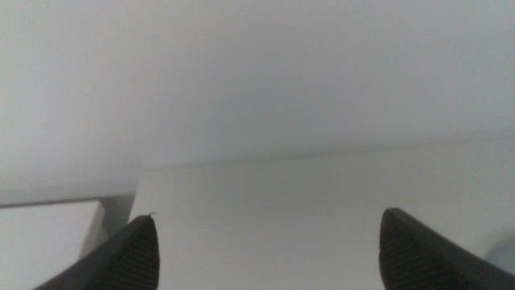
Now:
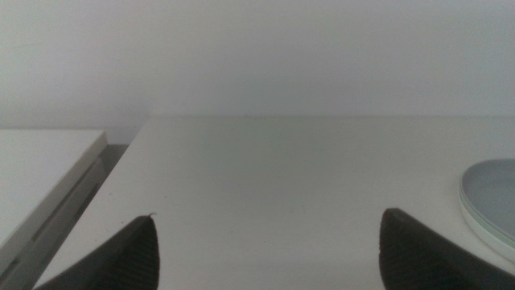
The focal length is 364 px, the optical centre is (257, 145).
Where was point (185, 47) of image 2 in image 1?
[168, 104]
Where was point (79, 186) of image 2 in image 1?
hidden
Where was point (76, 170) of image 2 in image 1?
hidden
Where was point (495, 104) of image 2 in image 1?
[508, 115]
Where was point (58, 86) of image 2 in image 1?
[39, 154]
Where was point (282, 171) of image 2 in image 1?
[291, 249]
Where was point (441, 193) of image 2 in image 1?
hidden
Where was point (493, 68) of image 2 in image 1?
[509, 83]
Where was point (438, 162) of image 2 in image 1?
[451, 214]
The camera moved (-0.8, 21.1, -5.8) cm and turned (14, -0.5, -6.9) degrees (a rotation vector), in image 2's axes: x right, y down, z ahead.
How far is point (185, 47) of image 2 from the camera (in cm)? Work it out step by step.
Same point in image 1: (168, 104)
Lens distortion: small
With the camera's turn undone = (168, 104) rotated by (-14, 0.5, 6.9) degrees = (172, 183)
Parallax in y = 183 - 47 = 136 px
Pixels from centre = 183 - 145 = 38 px
Depth = (focal length × move down - pixels from centre × move ahead) / parallax = (364 × 21.1 - 38 × (-5.8)) / 136 = (7680.4 - (-220.4)) / 136 = 7900.8 / 136 = 58.1 cm
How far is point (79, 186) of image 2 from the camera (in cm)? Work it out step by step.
Same point in image 1: hidden, so can't triangulate
Estimated depth ≈ 51.4 cm
